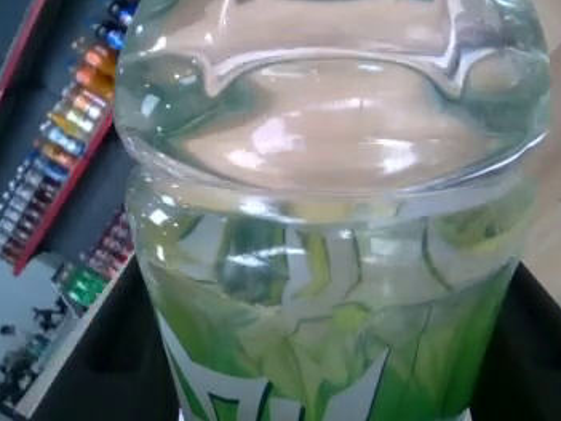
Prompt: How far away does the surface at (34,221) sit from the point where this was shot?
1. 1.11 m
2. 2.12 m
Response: 2

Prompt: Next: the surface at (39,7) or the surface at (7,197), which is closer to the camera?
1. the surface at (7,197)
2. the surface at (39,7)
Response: 2

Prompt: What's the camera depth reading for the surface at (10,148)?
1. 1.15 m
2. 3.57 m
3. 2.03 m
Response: 3

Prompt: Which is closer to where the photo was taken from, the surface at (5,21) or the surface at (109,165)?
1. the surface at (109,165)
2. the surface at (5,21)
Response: 2

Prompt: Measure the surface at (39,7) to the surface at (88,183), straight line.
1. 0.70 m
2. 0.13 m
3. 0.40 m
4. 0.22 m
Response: 1

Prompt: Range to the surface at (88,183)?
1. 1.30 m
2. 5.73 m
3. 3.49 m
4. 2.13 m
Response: 4

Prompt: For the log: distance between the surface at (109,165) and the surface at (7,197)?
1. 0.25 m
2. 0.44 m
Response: 2

